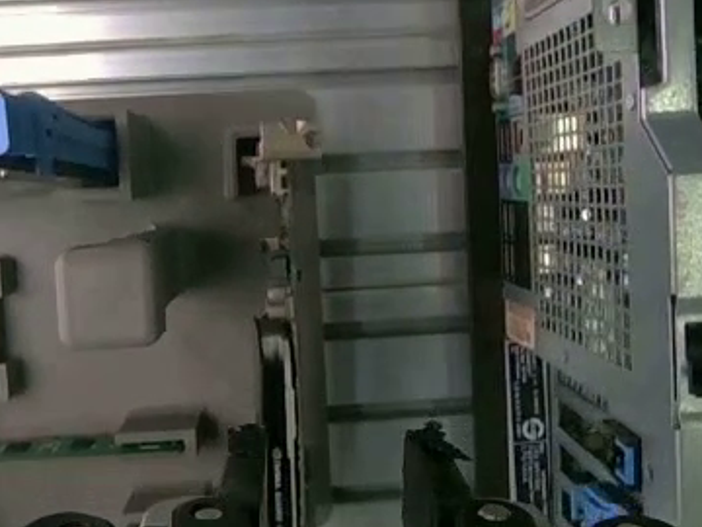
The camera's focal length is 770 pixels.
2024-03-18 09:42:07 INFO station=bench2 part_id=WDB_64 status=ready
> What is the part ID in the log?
WDB_64
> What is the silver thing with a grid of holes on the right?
It is a metal computer case with a perforated panel.
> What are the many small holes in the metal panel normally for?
Letting air through for cooling
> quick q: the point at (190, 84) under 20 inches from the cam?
yes
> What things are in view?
A grey holder with a blue part, a green board and an upright card in it, a metal case with a mesh panel, and two dark gripper fingers.
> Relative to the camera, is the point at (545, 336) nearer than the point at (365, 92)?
yes
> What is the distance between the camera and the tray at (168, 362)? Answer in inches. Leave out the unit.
14.1
